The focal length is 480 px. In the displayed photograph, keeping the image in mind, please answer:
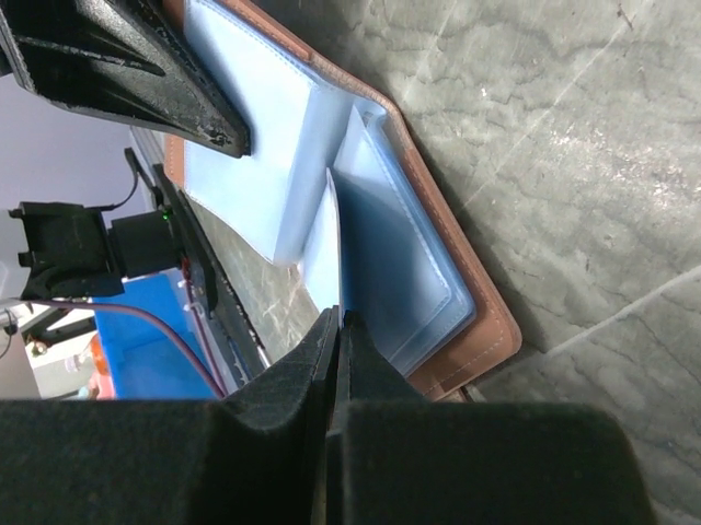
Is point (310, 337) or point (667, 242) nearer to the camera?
point (667, 242)

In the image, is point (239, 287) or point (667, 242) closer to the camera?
point (667, 242)

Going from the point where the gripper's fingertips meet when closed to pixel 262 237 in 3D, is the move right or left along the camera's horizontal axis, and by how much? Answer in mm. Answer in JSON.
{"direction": "left", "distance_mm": 33}

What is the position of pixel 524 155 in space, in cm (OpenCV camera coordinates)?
(3.7, -2.3, 9.9)

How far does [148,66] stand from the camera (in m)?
0.163

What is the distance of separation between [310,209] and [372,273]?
0.040 m

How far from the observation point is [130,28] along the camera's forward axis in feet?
0.507

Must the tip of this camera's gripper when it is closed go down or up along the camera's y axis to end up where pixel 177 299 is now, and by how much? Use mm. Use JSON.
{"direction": "down", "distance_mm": 35}

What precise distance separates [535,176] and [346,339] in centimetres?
5.6

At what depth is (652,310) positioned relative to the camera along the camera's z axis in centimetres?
8.3

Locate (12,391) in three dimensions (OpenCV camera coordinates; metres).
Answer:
(-0.673, 0.256, 0.954)

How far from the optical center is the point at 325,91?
0.441 ft

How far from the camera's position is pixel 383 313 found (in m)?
0.143

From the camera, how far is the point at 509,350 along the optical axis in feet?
0.362

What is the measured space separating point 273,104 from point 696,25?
11.2 centimetres

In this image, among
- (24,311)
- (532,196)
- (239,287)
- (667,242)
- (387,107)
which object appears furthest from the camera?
(24,311)

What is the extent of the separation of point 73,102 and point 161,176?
37.0 centimetres

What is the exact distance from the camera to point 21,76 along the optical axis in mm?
174

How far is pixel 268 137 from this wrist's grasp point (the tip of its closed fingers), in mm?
65

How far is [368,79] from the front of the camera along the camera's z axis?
14.2 centimetres

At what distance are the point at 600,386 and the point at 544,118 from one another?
56mm

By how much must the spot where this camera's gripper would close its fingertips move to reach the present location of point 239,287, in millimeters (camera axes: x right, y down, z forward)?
(-83, 1, 218)

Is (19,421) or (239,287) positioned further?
(239,287)

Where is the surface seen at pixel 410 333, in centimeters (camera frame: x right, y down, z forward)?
(1.7, 2.0, 13.3)

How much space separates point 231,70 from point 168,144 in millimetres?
67

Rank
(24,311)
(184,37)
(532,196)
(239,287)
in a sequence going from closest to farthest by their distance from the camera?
(532,196), (184,37), (239,287), (24,311)

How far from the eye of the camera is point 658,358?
0.084 m
